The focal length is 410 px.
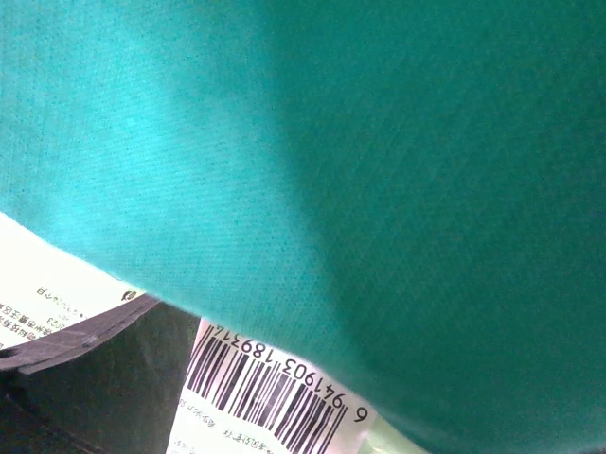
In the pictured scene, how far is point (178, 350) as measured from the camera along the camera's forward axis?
0.409 feet

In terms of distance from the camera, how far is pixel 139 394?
99 mm

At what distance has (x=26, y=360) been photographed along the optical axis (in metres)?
0.071

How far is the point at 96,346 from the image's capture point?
0.267ft

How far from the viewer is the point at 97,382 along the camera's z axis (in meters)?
0.081

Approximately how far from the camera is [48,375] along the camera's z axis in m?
0.067

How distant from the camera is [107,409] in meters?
0.085

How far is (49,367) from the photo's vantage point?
0.068 meters
